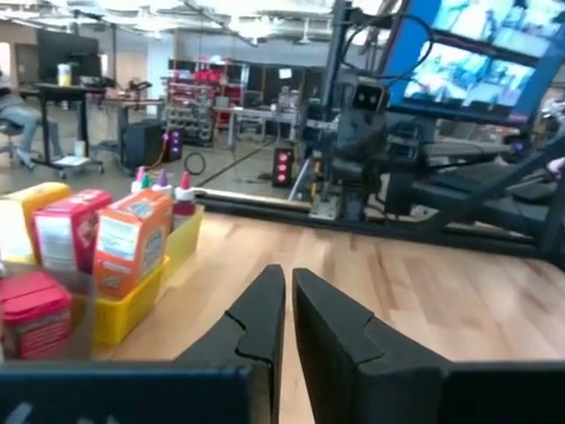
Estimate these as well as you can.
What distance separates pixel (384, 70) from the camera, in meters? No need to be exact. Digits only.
0.57
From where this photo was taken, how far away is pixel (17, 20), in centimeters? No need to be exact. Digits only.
353
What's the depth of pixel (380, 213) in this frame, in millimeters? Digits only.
658
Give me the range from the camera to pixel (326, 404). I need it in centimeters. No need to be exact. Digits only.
8
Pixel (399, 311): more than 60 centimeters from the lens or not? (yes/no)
No.
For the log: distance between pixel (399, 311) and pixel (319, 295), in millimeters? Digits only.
352
